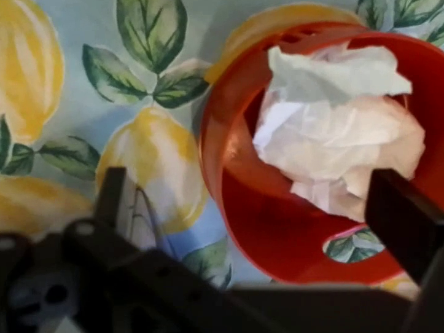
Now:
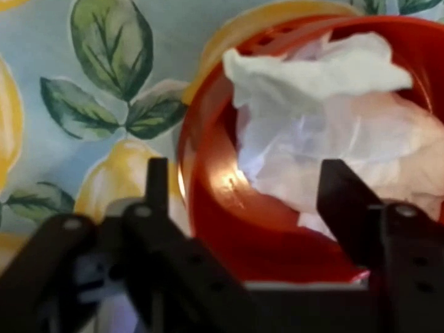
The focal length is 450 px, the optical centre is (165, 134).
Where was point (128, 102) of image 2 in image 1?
[157, 74]
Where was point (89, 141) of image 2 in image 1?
[119, 104]
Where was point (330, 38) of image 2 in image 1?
[348, 46]
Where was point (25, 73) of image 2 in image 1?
[70, 39]
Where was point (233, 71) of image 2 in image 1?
[276, 65]
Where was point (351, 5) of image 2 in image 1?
[356, 14]
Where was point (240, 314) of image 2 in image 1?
on the gripper
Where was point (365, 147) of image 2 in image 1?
[355, 134]
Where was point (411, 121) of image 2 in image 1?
[394, 117]
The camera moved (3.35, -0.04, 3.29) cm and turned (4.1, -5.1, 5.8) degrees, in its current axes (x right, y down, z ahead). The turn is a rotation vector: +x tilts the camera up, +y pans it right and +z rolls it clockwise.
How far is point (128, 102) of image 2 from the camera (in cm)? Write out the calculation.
Match in image 1: (157, 74)
Lens distortion: small
Without the rotation = (157, 74) rotated by (-4.1, 5.1, -5.8) degrees = (193, 105)
Shift in x = 193 − 128 = 65 px
Pixels from centre = 193 − 165 = 28 px
Depth = (focal length × move right − pixels from centre × move ahead) ÷ shift = (450 × 3.35 − 28 × 3.29) ÷ 65 = (1507.5 − 92.12) ÷ 65 = 1415.38 ÷ 65 = 21.8 cm
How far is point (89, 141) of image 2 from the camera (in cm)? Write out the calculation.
Match in image 1: (119, 104)
Lens distortion: small
Without the rotation = (119, 104) rotated by (-4.1, 5.1, -5.8) degrees = (158, 139)
Shift in x = 158 − 89 = 69 px
Pixels from centre = 158 − 165 = -7 px
Depth = (focal length × move right − pixels from centre × move ahead) ÷ shift = (450 × 3.35 − (-7) × 3.29) ÷ 69 = (1507.5 − (-23.03)) ÷ 69 = 1530.53 ÷ 69 = 22.2 cm
